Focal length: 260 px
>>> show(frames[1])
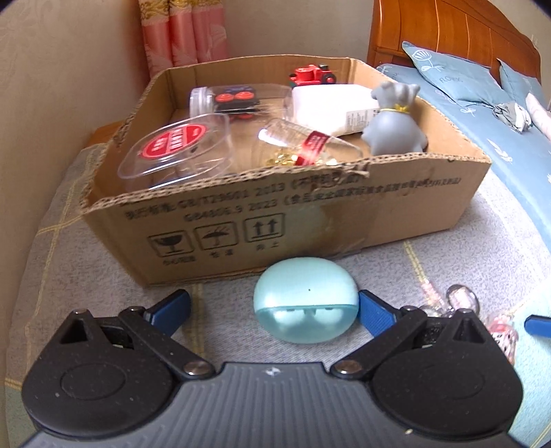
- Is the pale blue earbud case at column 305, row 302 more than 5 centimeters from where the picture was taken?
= yep
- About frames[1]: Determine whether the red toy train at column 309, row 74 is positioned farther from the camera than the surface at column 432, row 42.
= nope
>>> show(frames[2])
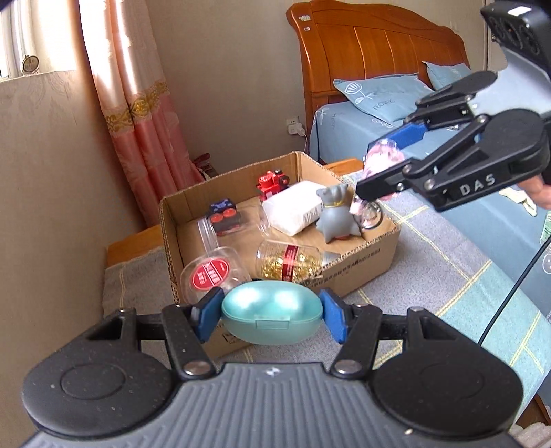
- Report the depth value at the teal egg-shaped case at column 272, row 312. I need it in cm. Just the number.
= 12.5
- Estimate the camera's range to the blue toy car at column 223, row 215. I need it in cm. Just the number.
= 37.4
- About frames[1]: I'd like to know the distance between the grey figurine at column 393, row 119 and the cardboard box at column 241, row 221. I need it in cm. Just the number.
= 15.9
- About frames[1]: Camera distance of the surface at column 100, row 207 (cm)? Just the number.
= 9.5
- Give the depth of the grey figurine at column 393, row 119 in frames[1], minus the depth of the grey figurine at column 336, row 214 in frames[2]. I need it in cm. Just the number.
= -14.1
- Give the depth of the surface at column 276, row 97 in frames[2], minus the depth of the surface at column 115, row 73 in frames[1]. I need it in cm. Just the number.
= 95.1
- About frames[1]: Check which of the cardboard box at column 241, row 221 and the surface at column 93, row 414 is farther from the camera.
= cardboard box at column 241, row 221
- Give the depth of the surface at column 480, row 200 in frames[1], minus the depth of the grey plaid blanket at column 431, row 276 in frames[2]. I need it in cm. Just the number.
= -8.6
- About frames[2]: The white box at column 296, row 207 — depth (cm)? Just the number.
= 34.8
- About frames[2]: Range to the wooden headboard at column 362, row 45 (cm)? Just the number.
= 112.9
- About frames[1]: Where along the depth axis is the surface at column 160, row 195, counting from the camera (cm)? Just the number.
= 9.9
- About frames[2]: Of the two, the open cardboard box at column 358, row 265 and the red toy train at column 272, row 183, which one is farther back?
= red toy train
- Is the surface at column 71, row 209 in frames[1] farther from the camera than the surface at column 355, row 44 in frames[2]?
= nope
